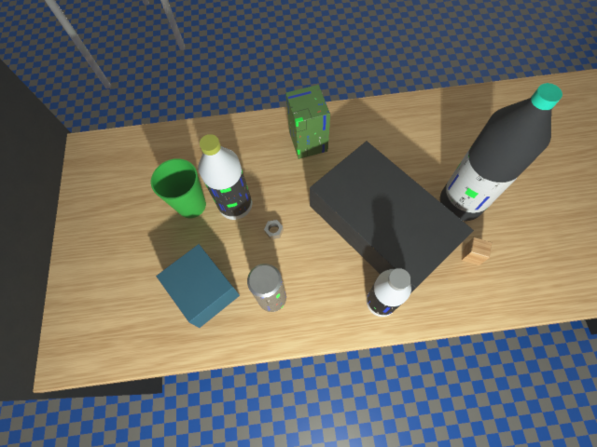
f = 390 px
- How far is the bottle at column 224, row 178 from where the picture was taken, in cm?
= 63.2
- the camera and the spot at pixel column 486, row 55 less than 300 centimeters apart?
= Yes
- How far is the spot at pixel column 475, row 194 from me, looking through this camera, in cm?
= 66.3
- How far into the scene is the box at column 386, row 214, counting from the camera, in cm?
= 68.0
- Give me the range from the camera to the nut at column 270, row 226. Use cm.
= 75.8
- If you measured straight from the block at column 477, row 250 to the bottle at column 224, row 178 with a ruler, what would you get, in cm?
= 45.7
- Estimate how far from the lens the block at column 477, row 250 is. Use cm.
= 68.2
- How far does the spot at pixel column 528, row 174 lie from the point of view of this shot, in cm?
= 79.2
